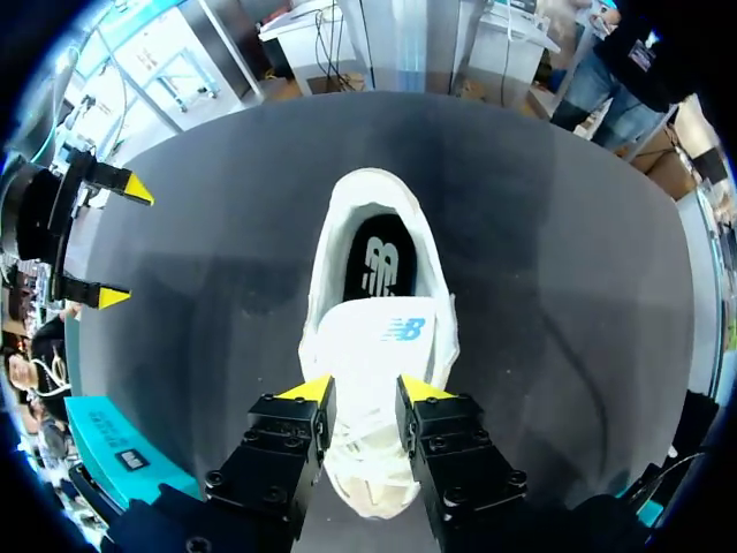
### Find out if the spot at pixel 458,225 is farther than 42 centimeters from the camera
no

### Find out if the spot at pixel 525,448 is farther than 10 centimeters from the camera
yes

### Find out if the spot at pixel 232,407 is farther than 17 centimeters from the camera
yes

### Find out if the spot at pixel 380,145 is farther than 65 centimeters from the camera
no

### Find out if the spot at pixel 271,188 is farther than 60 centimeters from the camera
no

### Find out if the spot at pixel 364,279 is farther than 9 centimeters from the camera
yes

